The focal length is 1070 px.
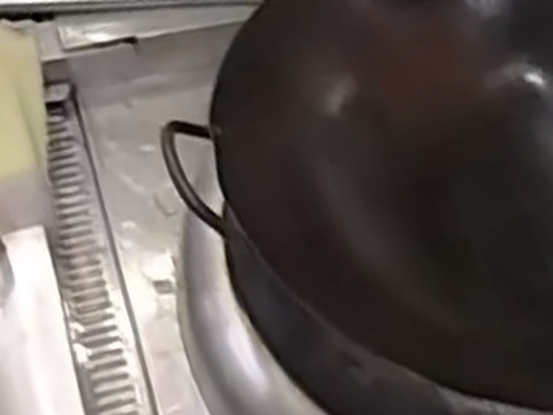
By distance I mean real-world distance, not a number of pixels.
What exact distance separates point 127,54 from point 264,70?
31.3 centimetres

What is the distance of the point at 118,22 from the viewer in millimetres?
1062

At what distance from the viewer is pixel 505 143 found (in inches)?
34.38

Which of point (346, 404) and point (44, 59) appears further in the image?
point (44, 59)

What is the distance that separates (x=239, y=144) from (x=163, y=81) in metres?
0.344

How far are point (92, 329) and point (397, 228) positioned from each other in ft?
0.960

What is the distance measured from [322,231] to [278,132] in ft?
0.267

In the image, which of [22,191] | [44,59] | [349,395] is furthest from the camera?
[44,59]

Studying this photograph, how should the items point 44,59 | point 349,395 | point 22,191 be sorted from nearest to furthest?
1. point 349,395
2. point 22,191
3. point 44,59

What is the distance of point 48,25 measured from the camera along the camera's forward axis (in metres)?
1.058

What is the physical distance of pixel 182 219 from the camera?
97.7 centimetres

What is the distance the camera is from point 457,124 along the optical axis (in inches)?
34.03

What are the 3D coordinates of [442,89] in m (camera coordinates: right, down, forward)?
(0.133, -0.096, 0.865)

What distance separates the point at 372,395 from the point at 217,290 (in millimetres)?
241

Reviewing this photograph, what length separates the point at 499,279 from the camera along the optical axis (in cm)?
84.9

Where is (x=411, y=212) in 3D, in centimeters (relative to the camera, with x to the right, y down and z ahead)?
(10.4, 0.4, 83.6)

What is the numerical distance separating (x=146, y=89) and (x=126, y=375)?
33.1cm

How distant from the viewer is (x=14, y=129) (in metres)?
1.086

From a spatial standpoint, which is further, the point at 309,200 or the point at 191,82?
the point at 191,82

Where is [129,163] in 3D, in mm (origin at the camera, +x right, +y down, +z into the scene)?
(-141, -42, 1012)

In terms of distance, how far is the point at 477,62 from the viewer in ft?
2.888

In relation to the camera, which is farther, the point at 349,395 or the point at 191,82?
the point at 191,82

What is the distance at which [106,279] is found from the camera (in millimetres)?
973
